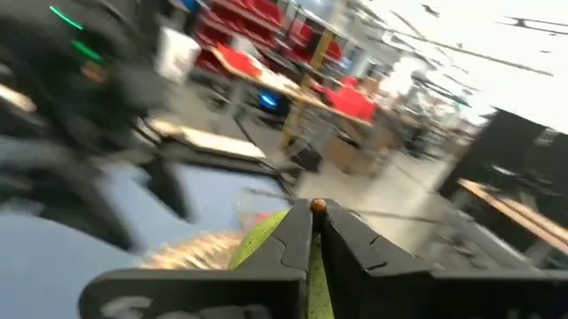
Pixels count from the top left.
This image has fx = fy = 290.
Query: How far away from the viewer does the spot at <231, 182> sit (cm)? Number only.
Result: 60.9
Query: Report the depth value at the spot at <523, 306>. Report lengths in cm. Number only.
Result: 3.5
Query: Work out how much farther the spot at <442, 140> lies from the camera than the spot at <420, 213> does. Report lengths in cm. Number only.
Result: 126.9
